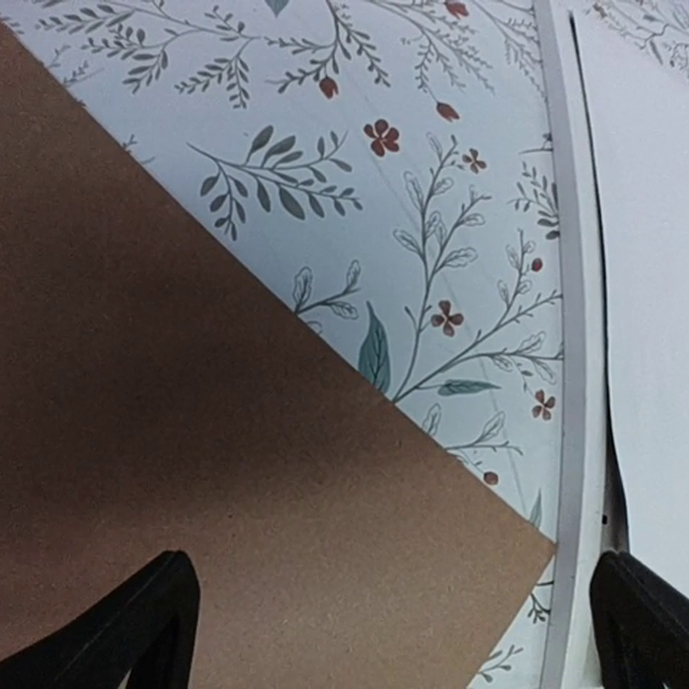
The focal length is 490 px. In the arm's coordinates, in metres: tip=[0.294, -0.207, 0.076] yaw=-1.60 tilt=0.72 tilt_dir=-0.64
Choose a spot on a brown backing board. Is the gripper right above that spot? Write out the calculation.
Brown backing board: pixel (137, 405)
Spot straight below the gripper: (301, 513)
Error right in the picture ~ -0.055 m
Error up in the picture ~ 0.036 m
Picture right, in the arm's axes = (cos(yaw), sin(yaw)) = (cos(-1.60), sin(-1.60)) = (-0.029, -1.000)
Picture up, in the arm's axes = (-sin(yaw), cos(yaw)) = (1.000, -0.029)
Move = error right * picture right + error up * picture up = -0.055 * (-0.029, -1.000) + 0.036 * (1.000, -0.029) = (0.038, 0.054) m
Target = tip + move = (0.294, -0.207) + (0.038, 0.054) = (0.332, -0.153) m
Length of the move = sqrt(0.038**2 + 0.054**2) = 0.066 m
Lined up (within 0.02 m)? 0.066 >= 0.02, so no
